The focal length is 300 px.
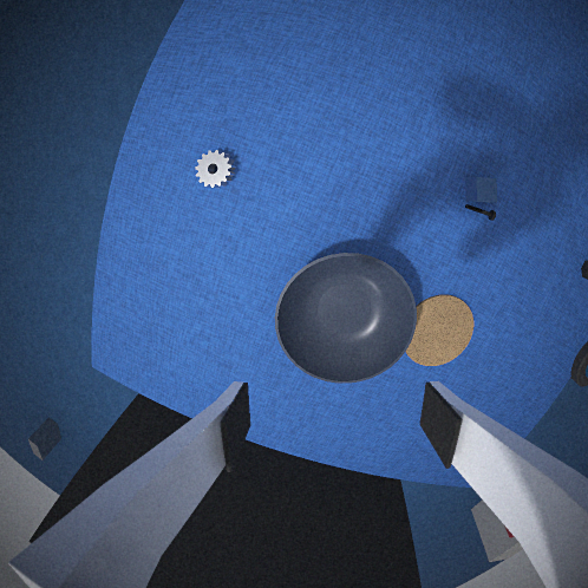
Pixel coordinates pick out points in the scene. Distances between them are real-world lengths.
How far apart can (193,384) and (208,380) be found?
1.07 inches

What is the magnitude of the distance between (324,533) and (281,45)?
852mm

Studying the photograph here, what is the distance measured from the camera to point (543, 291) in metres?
0.304

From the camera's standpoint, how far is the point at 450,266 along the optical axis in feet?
1.014

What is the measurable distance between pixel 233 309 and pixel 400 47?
36.3 centimetres

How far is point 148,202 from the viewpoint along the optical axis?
0.318 m

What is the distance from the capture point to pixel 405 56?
0.776 ft

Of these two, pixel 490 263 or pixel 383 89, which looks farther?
pixel 490 263

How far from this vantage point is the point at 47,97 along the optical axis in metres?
1.072

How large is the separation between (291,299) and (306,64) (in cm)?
25.7

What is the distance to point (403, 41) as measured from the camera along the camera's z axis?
230 millimetres

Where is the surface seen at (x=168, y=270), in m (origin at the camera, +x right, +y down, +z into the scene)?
(-0.154, -0.028, 0.343)

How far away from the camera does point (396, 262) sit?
0.315 m

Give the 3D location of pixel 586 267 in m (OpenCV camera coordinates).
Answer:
(0.410, -0.036, 0.275)

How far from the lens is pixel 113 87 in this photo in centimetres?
106.1

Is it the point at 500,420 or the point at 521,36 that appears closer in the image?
the point at 521,36
